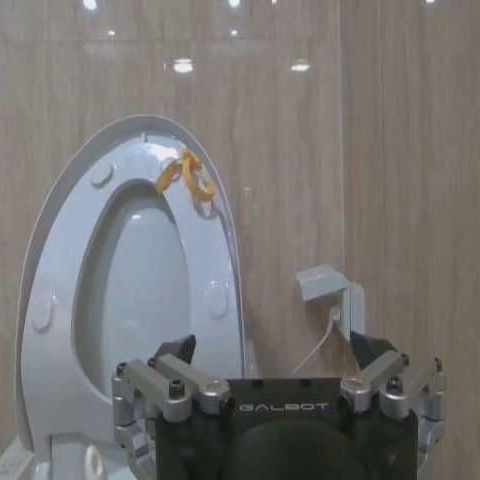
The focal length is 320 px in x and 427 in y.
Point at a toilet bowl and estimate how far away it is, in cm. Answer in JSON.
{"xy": [131, 265], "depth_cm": 62.4}
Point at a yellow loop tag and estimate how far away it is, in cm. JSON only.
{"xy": [191, 160], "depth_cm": 58.2}
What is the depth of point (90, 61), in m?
0.843
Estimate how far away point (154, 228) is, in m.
0.631
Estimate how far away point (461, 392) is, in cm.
43.7
